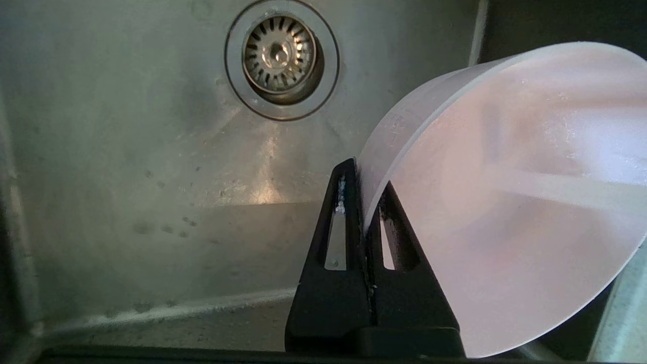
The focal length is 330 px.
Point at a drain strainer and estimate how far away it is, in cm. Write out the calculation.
Location: (281, 63)
Edge pixels: (225, 60), (337, 60)
Size in pixels = 337 - 225 = 112 px
Physical size ≈ 11.8 cm
Distance = focal length · physical size / size in pixels = 330 · 11.8 / 112 = 34.8 cm
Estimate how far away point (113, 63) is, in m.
0.289
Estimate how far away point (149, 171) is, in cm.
32.0
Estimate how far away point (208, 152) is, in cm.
33.5
